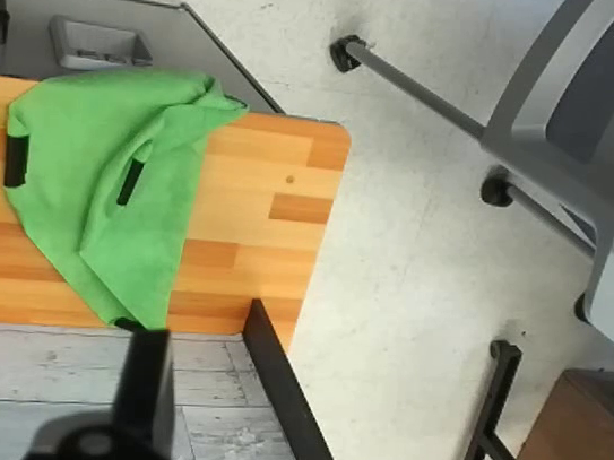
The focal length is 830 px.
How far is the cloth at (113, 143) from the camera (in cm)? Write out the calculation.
Physical size ~ 20.2 cm
Edges: (63, 277), (142, 70)
Size in pixels = sqrt((142 - 63)**2 + (277 - 70)**2) = 222 px
Depth = focal length * physical size / size in pixels = 830 * 20.2 / 222 = 75.5 cm
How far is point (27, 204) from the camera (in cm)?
73.7
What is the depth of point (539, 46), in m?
0.944
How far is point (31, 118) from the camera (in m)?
0.714
